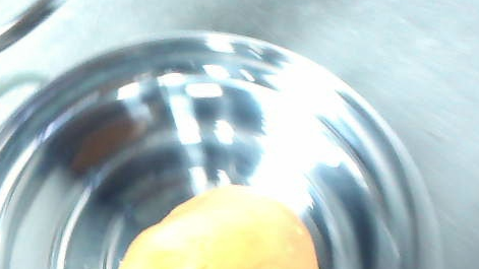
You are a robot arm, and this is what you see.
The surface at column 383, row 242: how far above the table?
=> 12.4 centimetres
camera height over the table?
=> 35.8 centimetres
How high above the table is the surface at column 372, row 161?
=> 12.7 centimetres
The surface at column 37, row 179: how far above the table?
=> 10.0 centimetres
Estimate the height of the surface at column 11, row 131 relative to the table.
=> 12.8 centimetres
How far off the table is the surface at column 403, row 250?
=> 12.4 centimetres
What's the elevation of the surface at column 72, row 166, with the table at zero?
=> 8.8 centimetres
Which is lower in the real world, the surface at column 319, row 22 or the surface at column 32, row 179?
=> the surface at column 319, row 22
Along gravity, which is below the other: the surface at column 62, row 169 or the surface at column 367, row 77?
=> the surface at column 367, row 77
